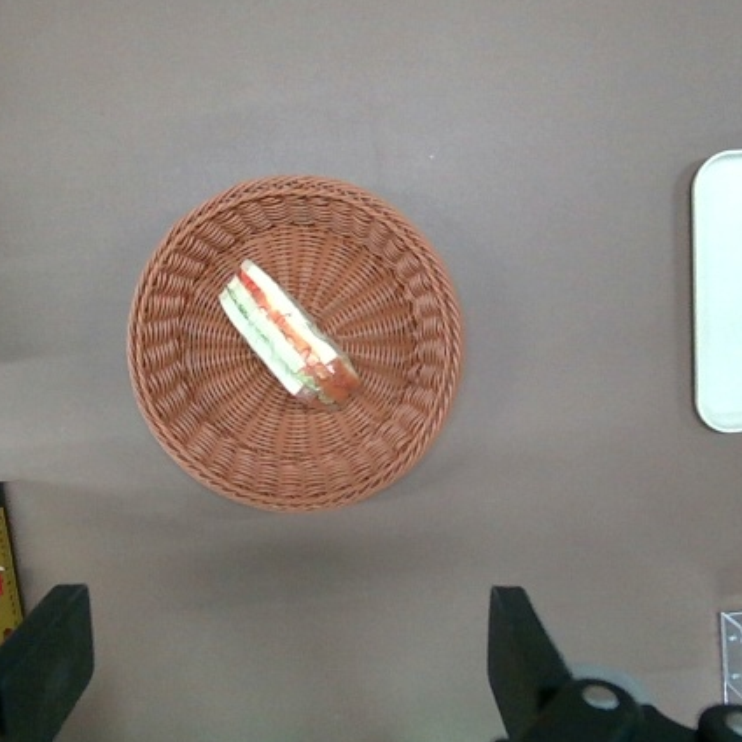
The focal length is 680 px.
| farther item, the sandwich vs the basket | the basket |
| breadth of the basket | 0.291 m |
